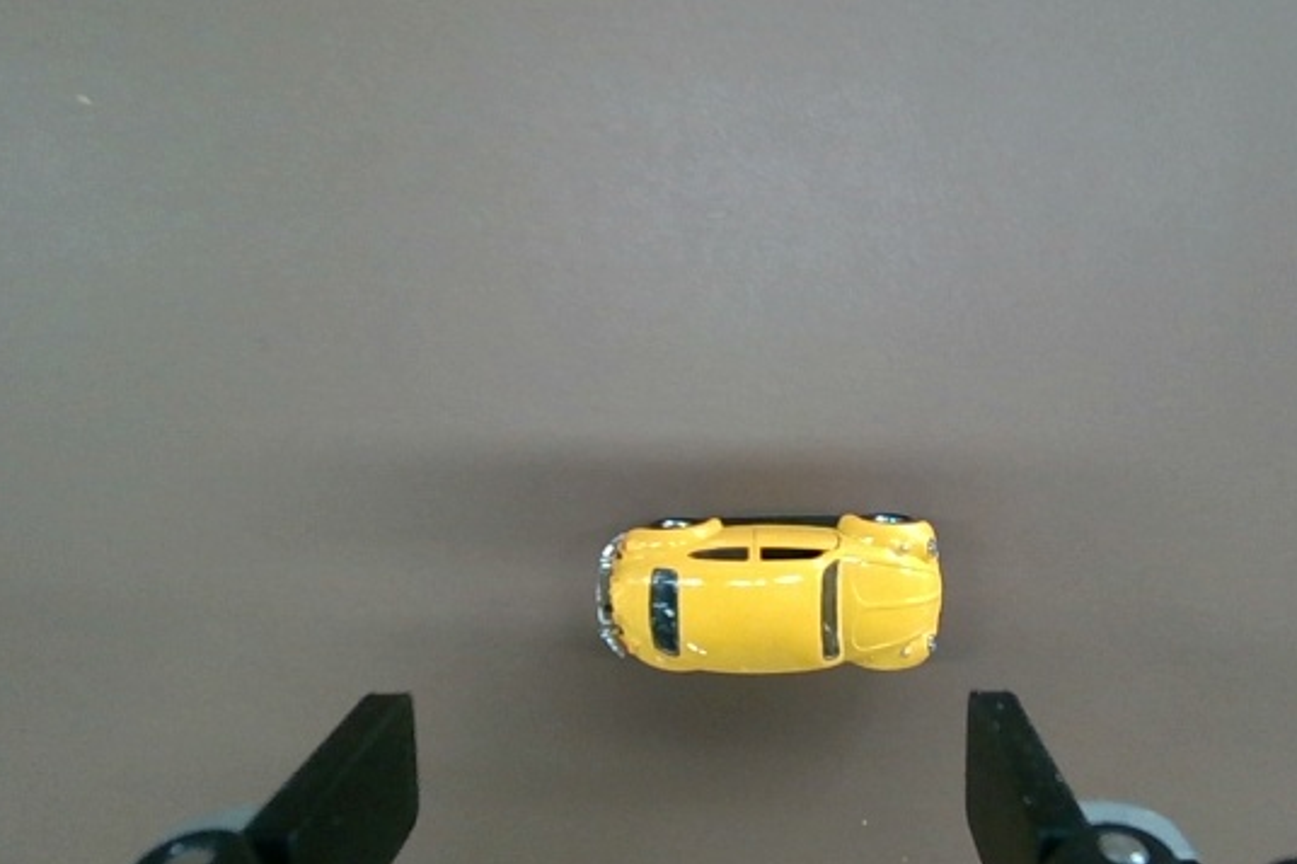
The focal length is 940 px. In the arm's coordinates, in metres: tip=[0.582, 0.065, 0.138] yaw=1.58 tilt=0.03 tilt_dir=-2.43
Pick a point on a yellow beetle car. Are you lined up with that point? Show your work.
Yellow beetle car: at (775, 594)
Spot straight below the gripper: (728, 526)
Gap right in the image ≈ 0.014 m
Gap up in the image ≈ -0.016 m
Image right, in the arm's axes = (cos(yaw), sin(yaw)) = (cos(1.58), sin(1.58)) = (-0.009, 1.000)
Image up, in the arm's axes = (-sin(yaw), cos(yaw)) = (-1.000, -0.009)
Move = gap right * image right + gap up * image up = 0.014 * (-0.009, 1.000) + (-0.016) * (-1.000, -0.009) = (0.016, 0.014) m
New position = tip + move = (0.582, 0.065) + (0.016, 0.014) = (0.598, 0.079) m
Length of the move = sqrt(0.016^2 + 0.014^2) = 0.021 m
Lined up (within 0.02 m)? 0.021 >= 0.02, so no
